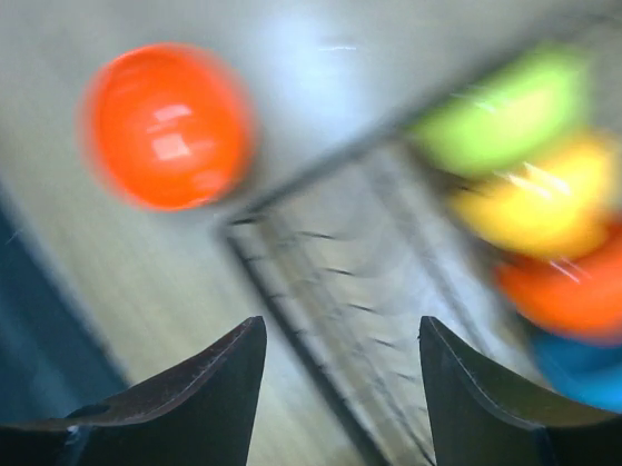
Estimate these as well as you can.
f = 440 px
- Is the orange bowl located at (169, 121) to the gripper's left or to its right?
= left
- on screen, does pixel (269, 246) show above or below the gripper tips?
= above
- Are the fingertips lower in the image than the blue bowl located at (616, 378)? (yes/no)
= no
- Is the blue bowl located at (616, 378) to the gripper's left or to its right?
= right
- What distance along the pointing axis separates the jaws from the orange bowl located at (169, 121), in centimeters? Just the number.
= 20.2
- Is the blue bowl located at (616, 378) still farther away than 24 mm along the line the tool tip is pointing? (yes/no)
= yes
